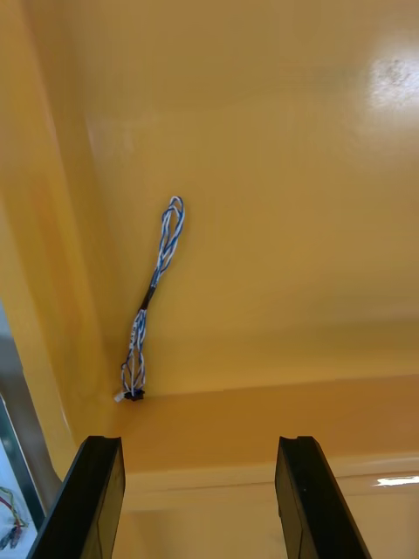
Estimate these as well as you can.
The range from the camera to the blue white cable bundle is 25.0 centimetres.
